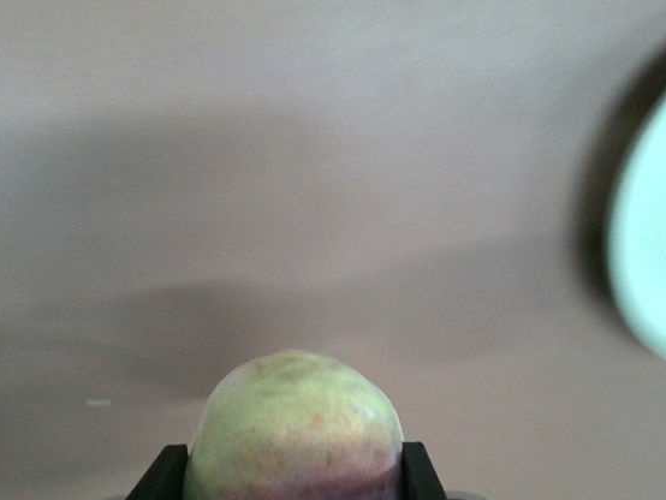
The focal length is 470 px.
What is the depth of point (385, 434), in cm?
14.2
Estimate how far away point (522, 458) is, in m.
0.336
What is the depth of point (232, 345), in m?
0.285
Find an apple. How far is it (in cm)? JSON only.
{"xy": [293, 483], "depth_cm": 13.1}
